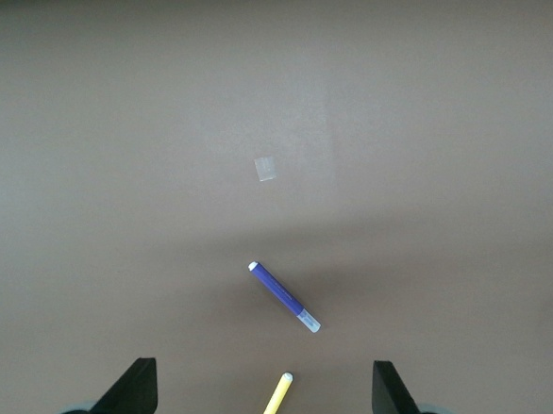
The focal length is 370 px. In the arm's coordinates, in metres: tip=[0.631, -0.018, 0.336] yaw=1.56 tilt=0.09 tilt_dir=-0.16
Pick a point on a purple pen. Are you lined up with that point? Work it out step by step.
Purple pen: at (255, 268)
Spot straight below the gripper: (284, 232)
Error right in the picture: about -0.041 m
Error up in the picture: about -0.047 m
Picture right, in the arm's axes = (cos(yaw), sin(yaw)) = (cos(1.56), sin(1.56)) = (0.011, 1.000)
Picture up, in the arm's axes = (-sin(yaw), cos(yaw)) = (-1.000, 0.011)
Move = error right * picture right + error up * picture up = -0.041 * (0.011, 1.000) + (-0.047) * (-1.000, 0.011) = (0.047, -0.042) m
Goal = tip + move = (0.631, -0.018) + (0.047, -0.042) = (0.678, -0.060) m
Distance to move = sqrt(0.047^2 + (-0.042)^2) = 0.063 m
Lined up (within 0.02 m)? 0.063 >= 0.02, so no
